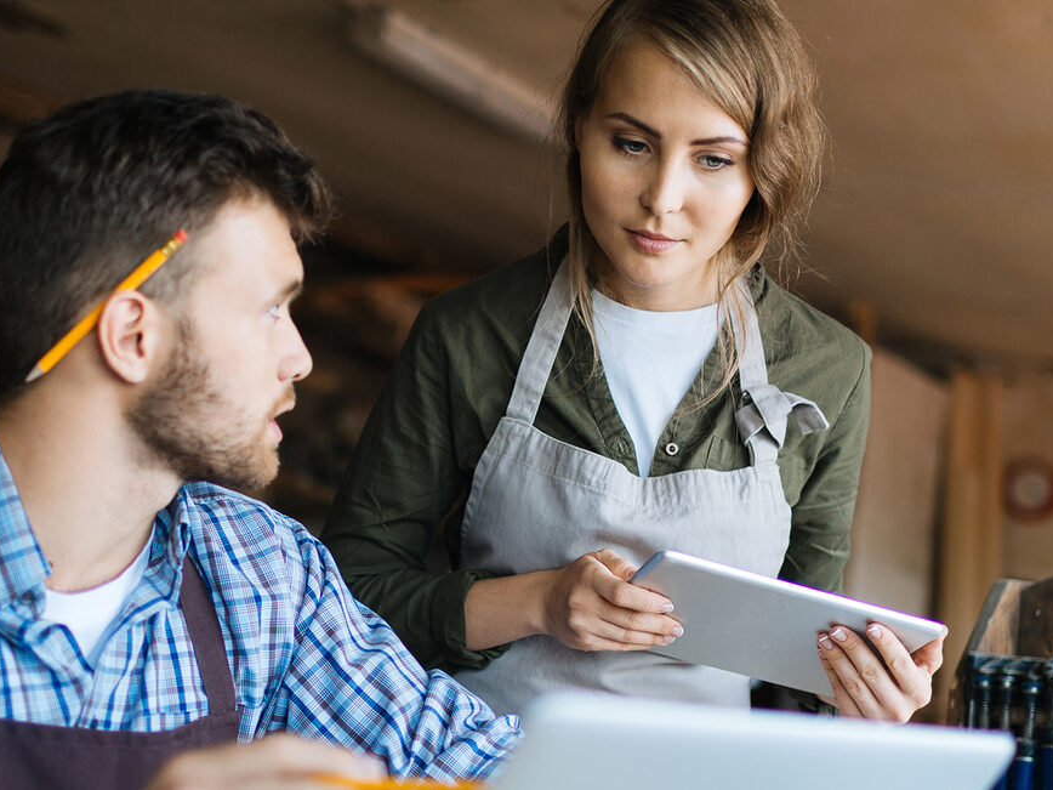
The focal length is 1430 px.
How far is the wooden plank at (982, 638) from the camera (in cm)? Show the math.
Opposite edges: (1027, 580), (943, 722)
Actual size ≈ 25.1 cm
Size in pixels = √((1027 - 943)² + (722 - 580)²) = 165 px
Depth = focal length × actual size / size in pixels = 1430 × 25.1 / 165 = 217.5 cm
